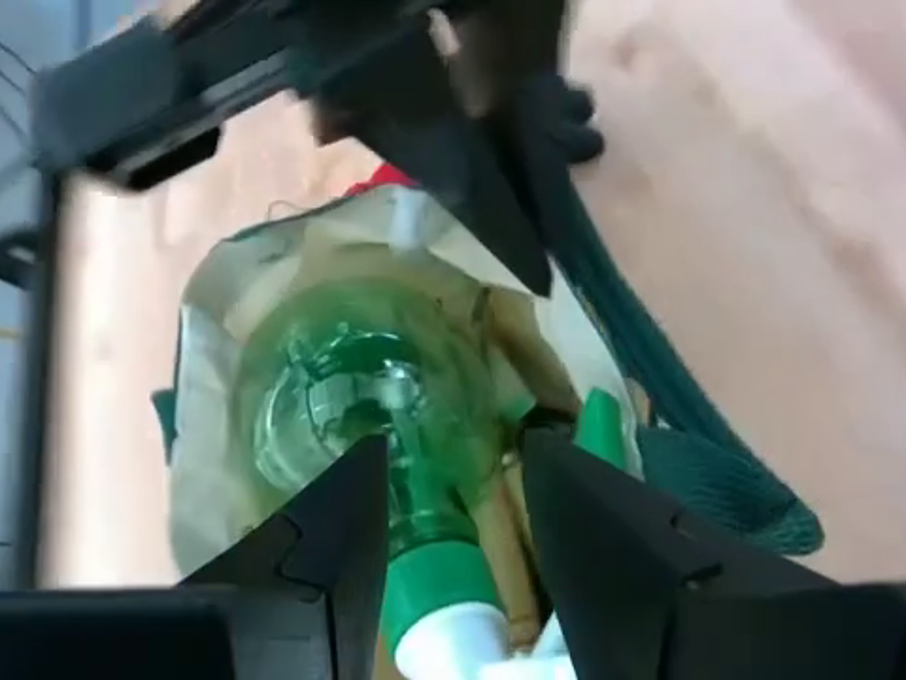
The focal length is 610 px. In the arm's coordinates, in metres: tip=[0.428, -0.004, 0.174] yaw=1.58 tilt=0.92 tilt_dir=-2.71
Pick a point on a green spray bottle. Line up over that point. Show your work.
Green spray bottle: at (359, 408)
Spot straight below the gripper: (628, 562)
Gap right in the image: about -0.048 m
Gap up in the image: about 0.031 m
Image right, in the arm's axes = (cos(yaw), sin(yaw)) = (cos(1.58), sin(1.58)) = (-0.009, 1.000)
Image up, in the arm's axes = (-sin(yaw), cos(yaw)) = (-1.000, -0.009)
Move = gap right * image right + gap up * image up = -0.048 * (-0.009, 1.000) + 0.031 * (-1.000, -0.009) = (-0.031, -0.048) m
Target = tip + move = (0.428, -0.004) + (-0.031, -0.048) = (0.397, -0.052) m
Distance to move = sqrt((-0.031)^2 + (-0.048)^2) = 0.057 m
Lined up before moving (within 0.02 m)? 0.057 >= 0.02, so no
